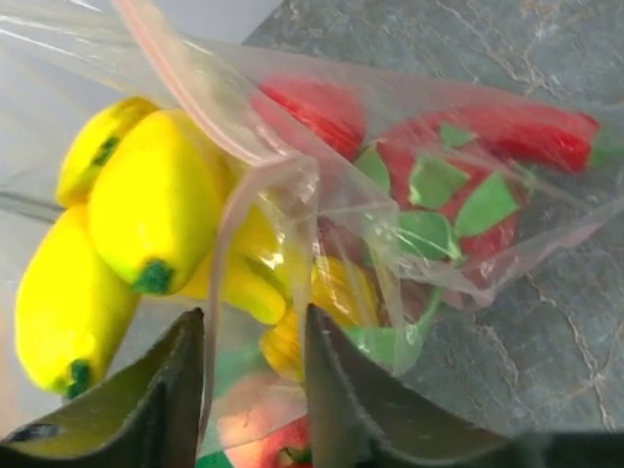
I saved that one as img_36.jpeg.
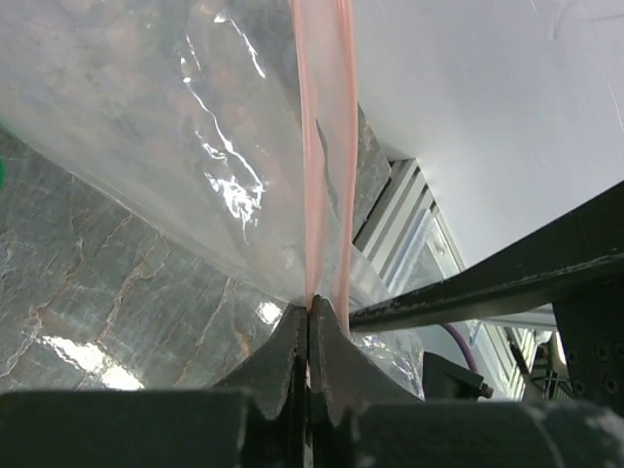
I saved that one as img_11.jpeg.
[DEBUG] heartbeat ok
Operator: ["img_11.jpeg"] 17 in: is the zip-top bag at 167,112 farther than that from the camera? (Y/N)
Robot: N
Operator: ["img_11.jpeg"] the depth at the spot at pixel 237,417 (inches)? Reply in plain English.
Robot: The spot at pixel 237,417 appears at a camera distance of 1.4 in.
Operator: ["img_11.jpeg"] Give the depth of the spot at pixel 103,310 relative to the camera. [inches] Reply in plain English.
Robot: The camera is separated from the spot at pixel 103,310 by 11.4 in.
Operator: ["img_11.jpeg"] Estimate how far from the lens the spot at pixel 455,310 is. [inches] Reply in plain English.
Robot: Along the camera's viewing axis, the spot at pixel 455,310 is 5.3 in out.
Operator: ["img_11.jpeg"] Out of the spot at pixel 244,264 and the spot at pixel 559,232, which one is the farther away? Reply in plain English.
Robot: Between the spot at pixel 244,264 and the spot at pixel 559,232, the more distant from the lens is the spot at pixel 244,264.
